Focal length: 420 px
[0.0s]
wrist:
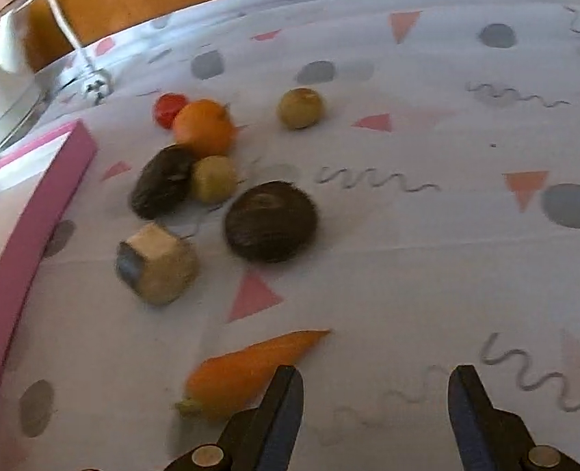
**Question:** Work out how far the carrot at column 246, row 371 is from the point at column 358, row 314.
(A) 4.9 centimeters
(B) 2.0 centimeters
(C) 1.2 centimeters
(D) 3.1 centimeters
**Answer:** (A)

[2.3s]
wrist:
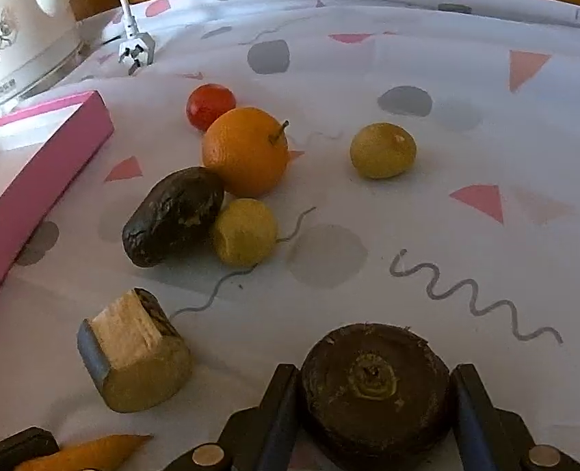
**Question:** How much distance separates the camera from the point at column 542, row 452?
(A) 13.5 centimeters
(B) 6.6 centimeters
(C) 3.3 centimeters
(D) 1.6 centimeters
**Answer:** (B)

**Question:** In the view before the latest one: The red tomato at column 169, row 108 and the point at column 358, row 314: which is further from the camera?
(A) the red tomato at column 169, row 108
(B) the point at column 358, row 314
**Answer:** (A)

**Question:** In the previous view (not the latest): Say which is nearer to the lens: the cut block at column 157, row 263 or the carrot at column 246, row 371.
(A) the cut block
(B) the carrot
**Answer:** (B)

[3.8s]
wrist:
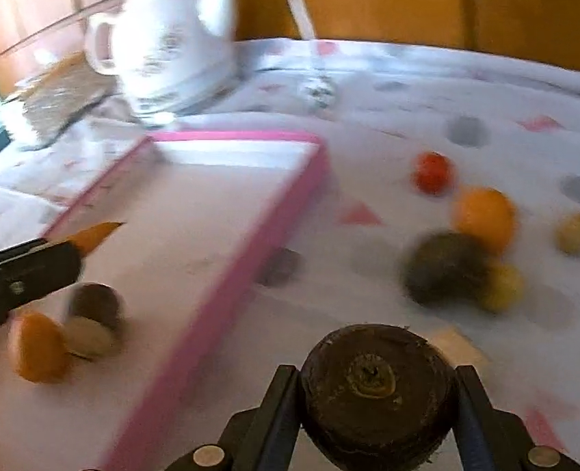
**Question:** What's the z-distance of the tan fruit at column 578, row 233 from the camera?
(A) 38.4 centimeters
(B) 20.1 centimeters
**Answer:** (B)

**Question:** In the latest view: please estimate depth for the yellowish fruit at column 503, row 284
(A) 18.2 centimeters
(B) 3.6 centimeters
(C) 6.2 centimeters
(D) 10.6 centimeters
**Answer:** (A)

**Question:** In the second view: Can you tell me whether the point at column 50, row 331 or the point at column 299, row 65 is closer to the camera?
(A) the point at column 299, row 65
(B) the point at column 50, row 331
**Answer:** (B)

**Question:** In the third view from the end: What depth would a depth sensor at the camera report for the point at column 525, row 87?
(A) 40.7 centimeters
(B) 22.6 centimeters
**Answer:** (B)

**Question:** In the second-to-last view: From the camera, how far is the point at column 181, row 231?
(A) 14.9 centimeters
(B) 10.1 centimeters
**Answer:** (A)

